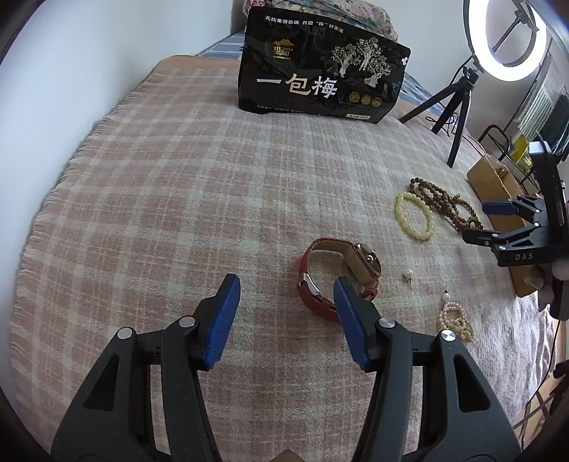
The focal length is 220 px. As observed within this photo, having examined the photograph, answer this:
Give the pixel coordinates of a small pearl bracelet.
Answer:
(455, 318)

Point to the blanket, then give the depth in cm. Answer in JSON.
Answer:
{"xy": [177, 177], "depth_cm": 17.8}

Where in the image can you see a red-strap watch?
(334, 276)

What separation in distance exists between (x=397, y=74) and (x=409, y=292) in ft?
0.995

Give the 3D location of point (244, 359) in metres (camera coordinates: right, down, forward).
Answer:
(-0.025, 0.085, 0.117)

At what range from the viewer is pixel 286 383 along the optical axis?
0.371 ft

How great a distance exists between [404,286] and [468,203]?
235 millimetres

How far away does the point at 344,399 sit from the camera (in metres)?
0.111

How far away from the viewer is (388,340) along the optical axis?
6.4cm

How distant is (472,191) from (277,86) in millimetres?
377

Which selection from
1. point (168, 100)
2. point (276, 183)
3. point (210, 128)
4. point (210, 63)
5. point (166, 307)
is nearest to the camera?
point (166, 307)

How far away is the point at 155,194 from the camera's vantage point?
0.165 metres

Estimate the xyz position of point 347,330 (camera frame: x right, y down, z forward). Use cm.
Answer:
(2.7, 4.5, 8.3)

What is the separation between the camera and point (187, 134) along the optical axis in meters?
0.213

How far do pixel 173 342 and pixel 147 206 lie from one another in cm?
13.4

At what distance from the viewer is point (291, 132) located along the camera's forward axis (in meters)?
0.247

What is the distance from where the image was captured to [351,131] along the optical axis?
280mm

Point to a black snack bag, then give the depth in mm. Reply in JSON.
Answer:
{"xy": [320, 70], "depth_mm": 231}

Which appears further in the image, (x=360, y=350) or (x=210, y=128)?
(x=210, y=128)

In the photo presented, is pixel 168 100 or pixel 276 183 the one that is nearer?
pixel 276 183

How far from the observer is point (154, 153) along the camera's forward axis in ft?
0.619
